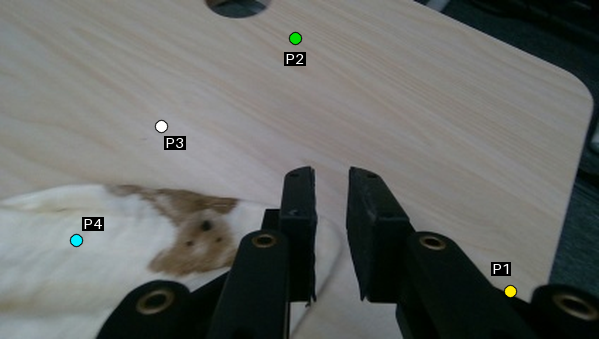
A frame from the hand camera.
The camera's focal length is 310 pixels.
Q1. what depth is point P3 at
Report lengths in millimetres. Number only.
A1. 175

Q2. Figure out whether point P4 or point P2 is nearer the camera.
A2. point P4

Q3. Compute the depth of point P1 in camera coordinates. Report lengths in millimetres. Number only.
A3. 144

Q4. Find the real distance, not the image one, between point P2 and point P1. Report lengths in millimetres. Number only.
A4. 193

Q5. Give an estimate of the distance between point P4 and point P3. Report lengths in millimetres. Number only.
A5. 71

